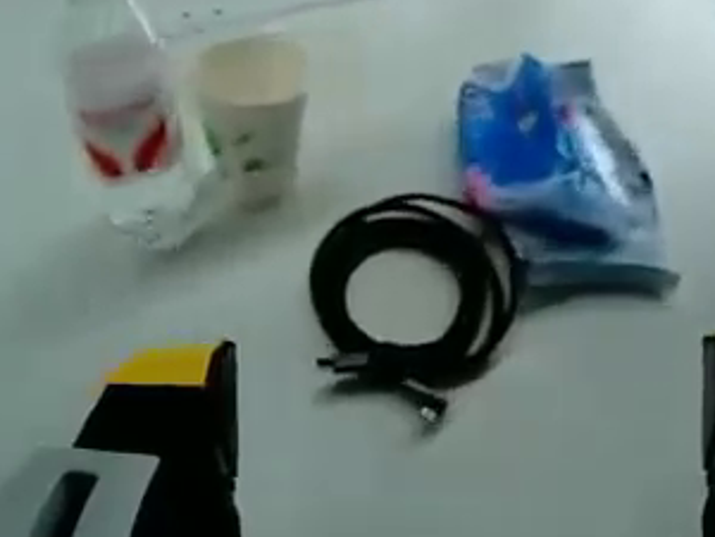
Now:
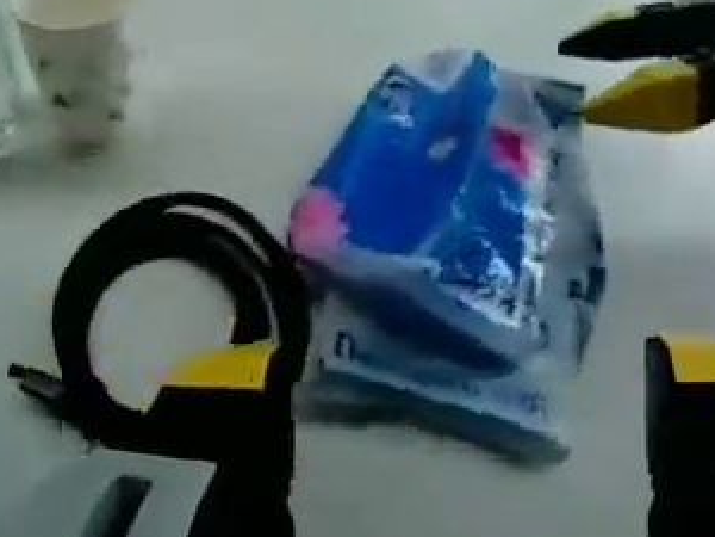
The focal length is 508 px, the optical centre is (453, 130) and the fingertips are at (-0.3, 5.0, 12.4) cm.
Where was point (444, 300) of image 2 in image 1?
[580, 206]
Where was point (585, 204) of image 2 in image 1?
[619, 138]
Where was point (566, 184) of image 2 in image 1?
[602, 129]
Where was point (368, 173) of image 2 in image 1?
[489, 150]
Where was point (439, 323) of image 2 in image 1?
[579, 224]
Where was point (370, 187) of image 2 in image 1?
[497, 157]
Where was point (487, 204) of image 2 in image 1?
[570, 148]
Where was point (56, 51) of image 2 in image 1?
[262, 123]
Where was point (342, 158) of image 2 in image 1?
[467, 148]
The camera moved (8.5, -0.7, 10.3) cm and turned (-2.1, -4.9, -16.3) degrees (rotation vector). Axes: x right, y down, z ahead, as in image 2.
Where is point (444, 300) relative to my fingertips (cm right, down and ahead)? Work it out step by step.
In image 1: (580, 206)
Lens distortion: small
Without the rotation = (580, 206) rotated by (2.1, 4.9, 16.3) degrees = (601, 228)
Disparity in x = 601 - 444 = 157 px
Pixels from centre = 601 - 453 = 148 px
Depth = (focal length · move right - pixels from centre · move ahead) / disparity = (508 · 8.5 - 148 · 10.3) / 157 = (4318 - 1524.4) / 157 = 2793.6 / 157 = 17.8 cm
Right of the camera ≈ -0.3 cm
Down from the camera ≈ 6.2 cm
From the fingertips = (right, down, depth) - fingertips = (-0.3, 6.2, 17.8) - (-0.3, 5.0, 12.4) = (0.0, 1.2, 5.4) cm
Between the fingers? no
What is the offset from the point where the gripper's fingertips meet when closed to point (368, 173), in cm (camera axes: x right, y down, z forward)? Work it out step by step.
In image 1: (489, 150)
Lens distortion: small
Without the rotation = (489, 150) rotated by (2.1, 4.9, 16.3) degrees = (528, 147)
Disparity in x = 528 - 368 = 160 px
Pixels from centre = 528 - 453 = 75 px
Depth = (focal length · move right - pixels from centre · move ahead) / disparity = (508 · 8.5 - 75 · 10.3) / 160 = (4318 - 772.5) / 160 = 3545.5 / 160 = 22.2 cm
Right of the camera = (x - centre x) · depth / focal length = (368 - 453) · 22.2 / 508 = -3.7 cm
Down from the camera = (y - centre y) · depth / focal length = (173 - 130) · 22.2 / 508 = 1.9 cm
From the fingertips = (right, down, depth) - fingertips = (-3.7, 1.9, 22.2) - (-0.3, 5.0, 12.4) = (-3.4, -3.1, 9.8) cm
Between the fingers? no
